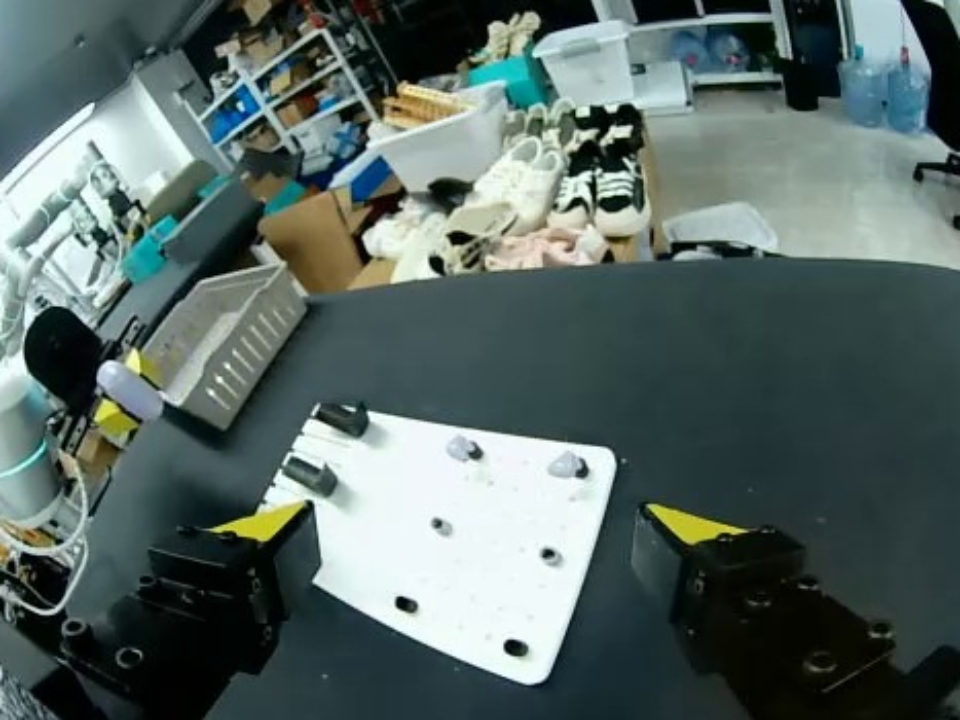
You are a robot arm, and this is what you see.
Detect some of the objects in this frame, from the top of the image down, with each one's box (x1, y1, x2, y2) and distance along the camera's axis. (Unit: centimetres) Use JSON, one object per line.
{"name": "white plastic bin", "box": [534, 21, 635, 105], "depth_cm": 108.4}
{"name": "white plastic bin", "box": [368, 82, 508, 191], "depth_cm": 114.6}
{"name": "cardboard box", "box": [278, 95, 317, 128], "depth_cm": 330.5}
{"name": "black and white sneaker", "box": [547, 140, 602, 230], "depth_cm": 84.4}
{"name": "black and white sneaker", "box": [592, 146, 650, 239], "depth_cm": 77.3}
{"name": "white shoe", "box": [506, 150, 565, 235], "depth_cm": 92.2}
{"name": "cardboard box", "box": [259, 193, 362, 292], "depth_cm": 161.4}
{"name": "gray plastic basket", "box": [142, 265, 306, 430], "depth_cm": 67.3}
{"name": "white board with holes", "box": [259, 411, 617, 685], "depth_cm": 26.4}

